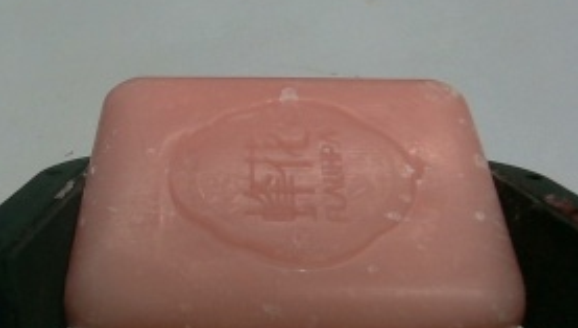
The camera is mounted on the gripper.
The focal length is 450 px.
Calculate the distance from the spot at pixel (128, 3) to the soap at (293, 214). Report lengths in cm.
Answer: 24.5
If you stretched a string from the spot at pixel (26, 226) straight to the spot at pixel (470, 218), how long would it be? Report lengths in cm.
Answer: 7.2
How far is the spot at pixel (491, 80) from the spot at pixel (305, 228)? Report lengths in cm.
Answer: 22.9
